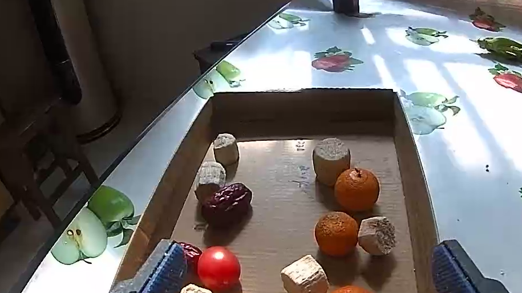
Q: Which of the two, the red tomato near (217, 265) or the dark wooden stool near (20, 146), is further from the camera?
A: The dark wooden stool
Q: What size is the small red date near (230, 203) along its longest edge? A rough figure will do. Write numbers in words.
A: Forty-three millimetres
